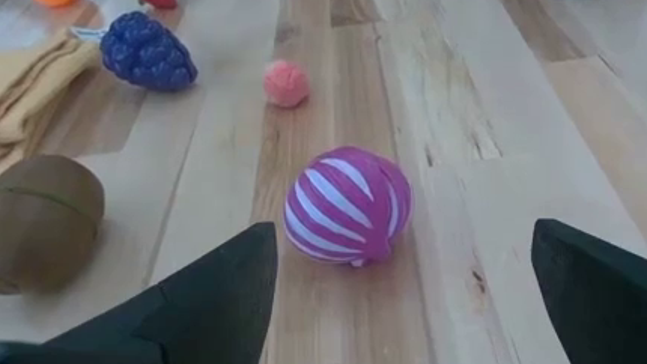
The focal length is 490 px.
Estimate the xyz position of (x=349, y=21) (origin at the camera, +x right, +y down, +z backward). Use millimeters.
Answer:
(21, -124, -373)

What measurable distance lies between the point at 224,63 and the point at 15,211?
0.183m

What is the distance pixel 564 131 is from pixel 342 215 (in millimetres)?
143

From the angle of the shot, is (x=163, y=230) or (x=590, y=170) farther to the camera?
(x=163, y=230)

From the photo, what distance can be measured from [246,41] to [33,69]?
0.475 ft

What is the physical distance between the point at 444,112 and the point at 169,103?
18.3 centimetres

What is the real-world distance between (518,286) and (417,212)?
0.187 feet

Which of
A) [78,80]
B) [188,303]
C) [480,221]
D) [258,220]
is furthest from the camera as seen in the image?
[78,80]

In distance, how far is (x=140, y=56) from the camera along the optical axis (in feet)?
1.054

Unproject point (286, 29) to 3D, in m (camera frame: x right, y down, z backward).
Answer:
(-0.028, -0.120, -0.382)

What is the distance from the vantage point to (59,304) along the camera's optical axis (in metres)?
0.233

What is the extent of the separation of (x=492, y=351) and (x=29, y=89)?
0.319 metres

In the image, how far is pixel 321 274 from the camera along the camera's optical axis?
219 mm

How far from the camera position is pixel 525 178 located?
0.235 meters

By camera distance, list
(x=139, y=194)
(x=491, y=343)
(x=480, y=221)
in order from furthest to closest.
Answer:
(x=139, y=194) > (x=480, y=221) > (x=491, y=343)

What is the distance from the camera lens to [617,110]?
10.08 inches

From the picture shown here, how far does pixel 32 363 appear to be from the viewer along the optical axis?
0.041 meters

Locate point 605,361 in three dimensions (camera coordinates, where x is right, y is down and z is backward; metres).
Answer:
(0.046, 0.030, -0.078)

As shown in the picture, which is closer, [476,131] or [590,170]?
[590,170]

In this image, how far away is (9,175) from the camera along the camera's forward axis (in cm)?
22.9

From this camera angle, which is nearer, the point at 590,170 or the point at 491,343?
the point at 491,343

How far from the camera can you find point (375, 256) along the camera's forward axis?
201 millimetres

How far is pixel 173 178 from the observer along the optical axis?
281mm
